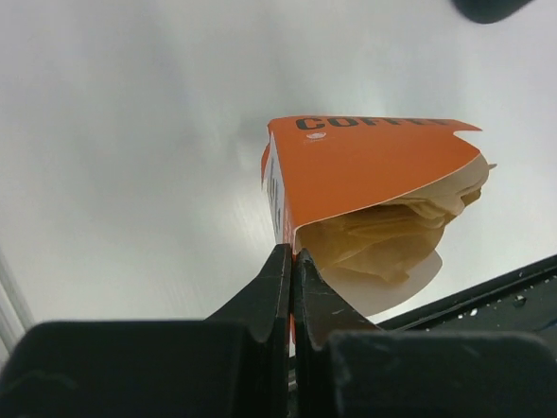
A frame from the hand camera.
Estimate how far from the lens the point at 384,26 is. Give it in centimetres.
about 34.7 cm

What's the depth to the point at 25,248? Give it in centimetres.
about 31.9 cm

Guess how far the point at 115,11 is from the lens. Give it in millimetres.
about 301 mm

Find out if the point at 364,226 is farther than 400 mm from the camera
no

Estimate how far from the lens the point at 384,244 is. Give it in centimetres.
about 18.3 cm

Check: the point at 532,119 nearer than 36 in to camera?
yes

